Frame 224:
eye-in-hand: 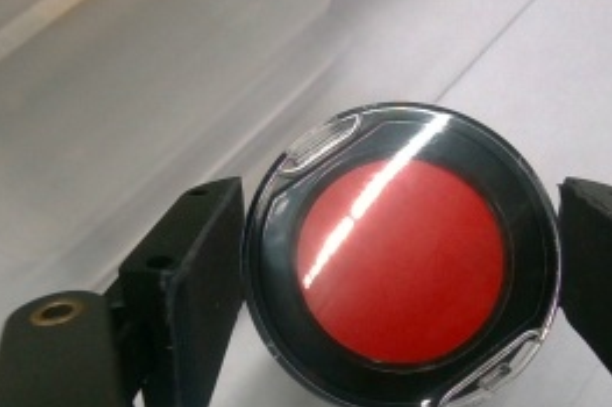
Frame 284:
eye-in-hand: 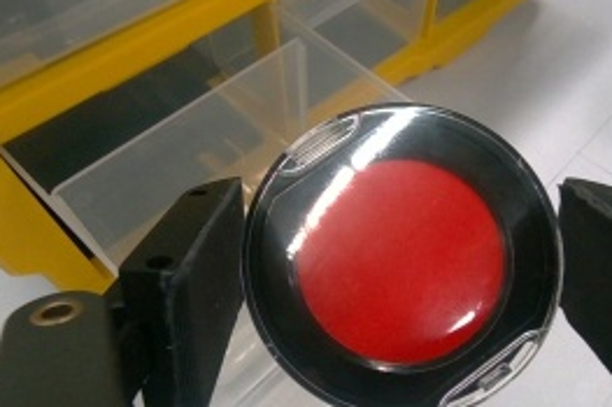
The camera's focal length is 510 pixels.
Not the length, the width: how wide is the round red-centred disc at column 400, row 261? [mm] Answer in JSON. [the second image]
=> {"value_mm": 37}
